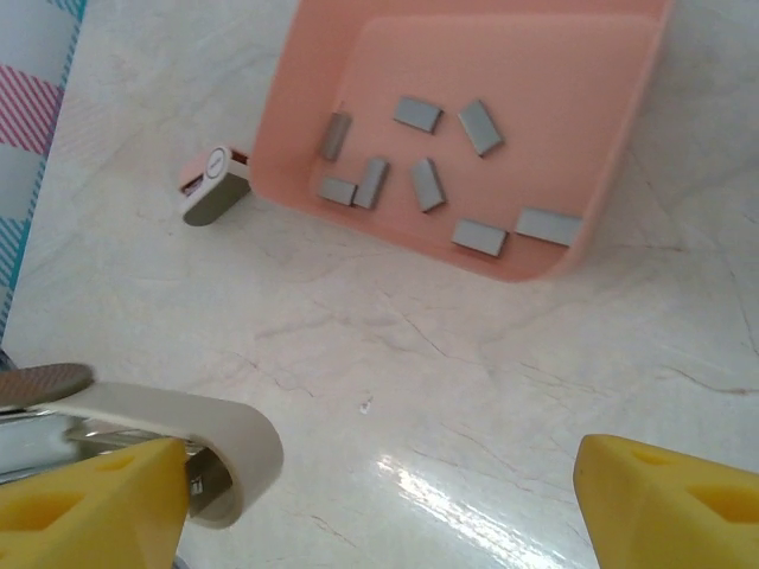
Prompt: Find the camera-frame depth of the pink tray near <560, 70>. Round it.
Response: Depth: 0.21 m.

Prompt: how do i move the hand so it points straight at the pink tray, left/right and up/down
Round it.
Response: Correction is 0.08 m to the right and 0.07 m up.

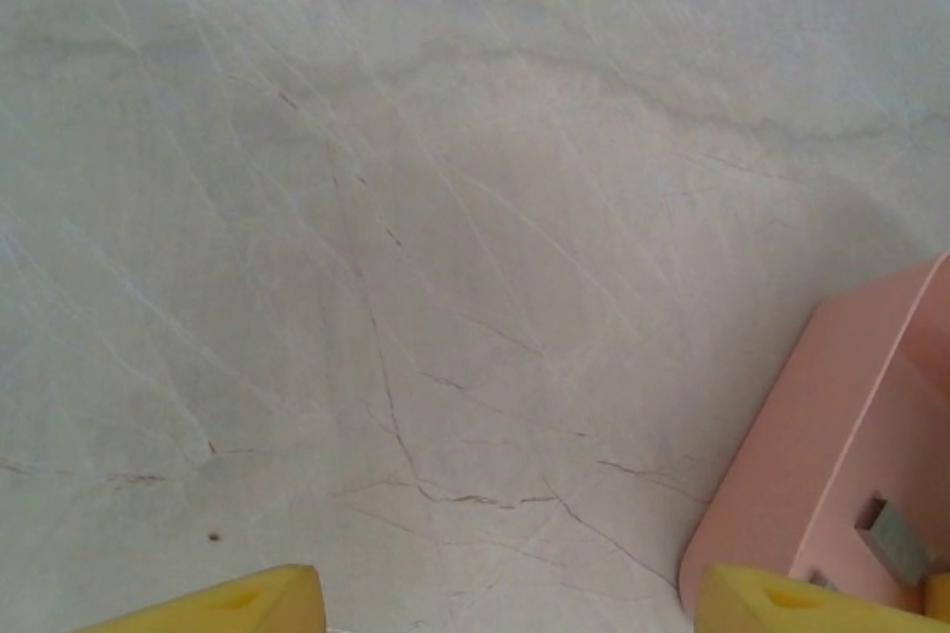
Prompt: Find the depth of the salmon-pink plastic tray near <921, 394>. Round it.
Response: Depth: 0.23 m.

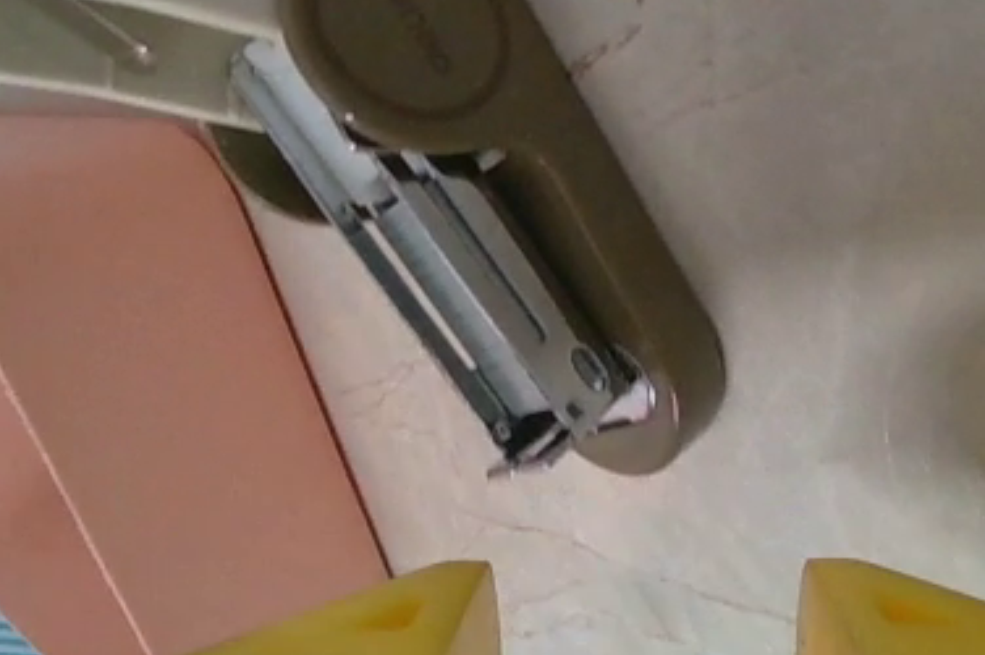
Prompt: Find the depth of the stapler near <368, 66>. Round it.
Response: Depth: 0.09 m.

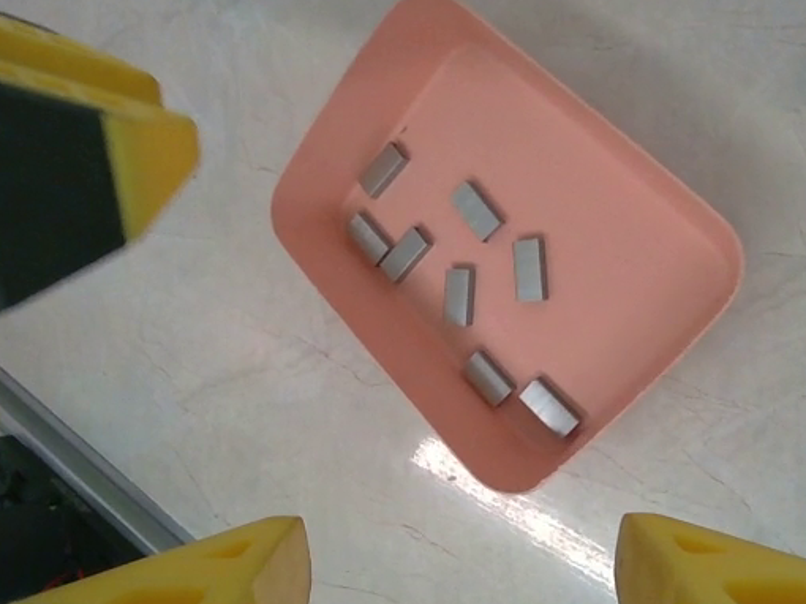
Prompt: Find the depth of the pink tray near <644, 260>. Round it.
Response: Depth: 0.25 m.

